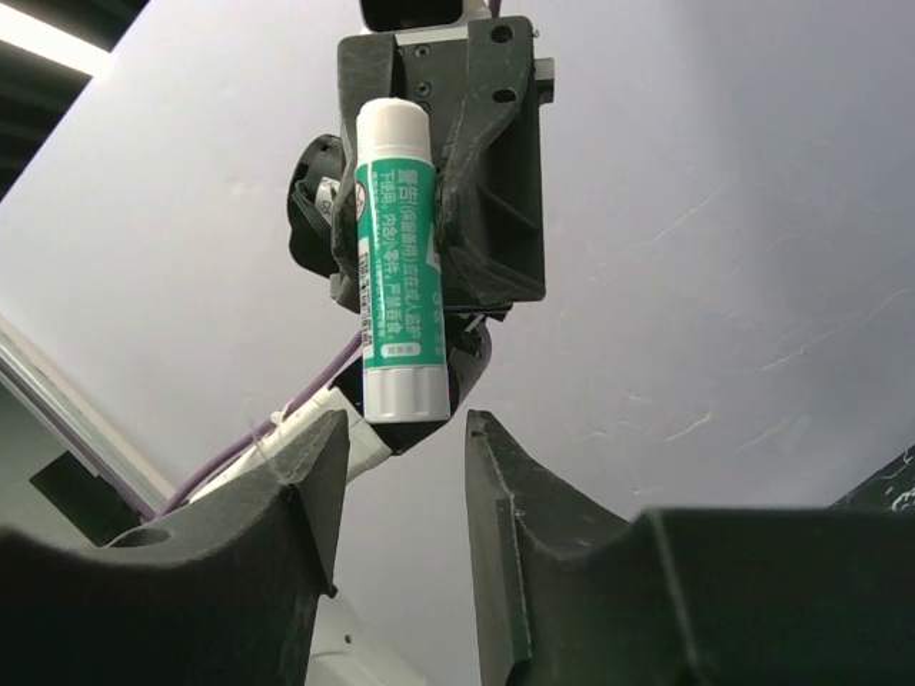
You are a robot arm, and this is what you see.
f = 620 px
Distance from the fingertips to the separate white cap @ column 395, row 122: 7.0 cm.
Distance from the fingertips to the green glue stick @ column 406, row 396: 1.6 cm.
